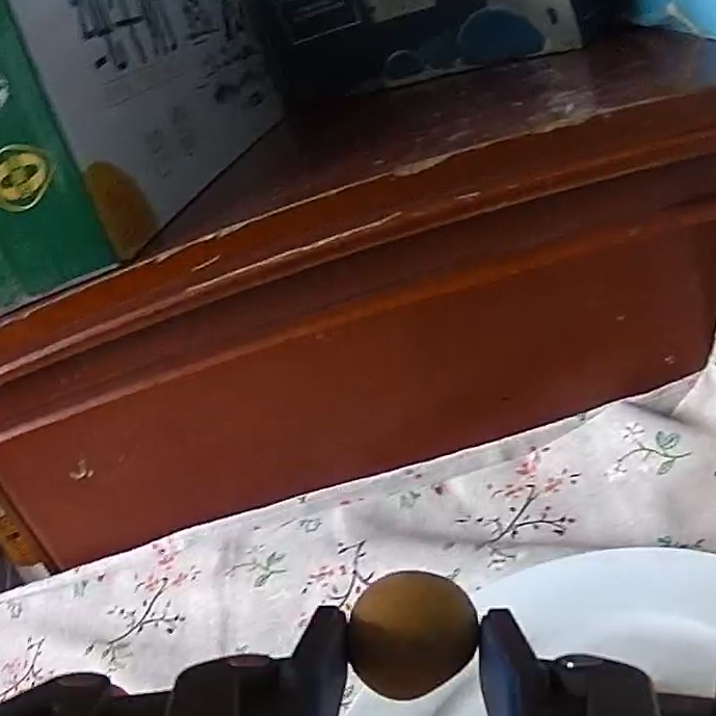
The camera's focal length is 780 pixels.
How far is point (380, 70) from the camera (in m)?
0.520
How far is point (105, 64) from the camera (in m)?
0.328
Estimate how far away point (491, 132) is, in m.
0.313
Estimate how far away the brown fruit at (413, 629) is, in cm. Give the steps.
True size ≈ 2.4 cm
Opposite edges: (413, 572), (413, 698)
Size in the image = 698 - 572 = 126 px
Distance from the camera = focal length × true size / size in the image = 780 × 2.4 / 126 = 14.9 cm
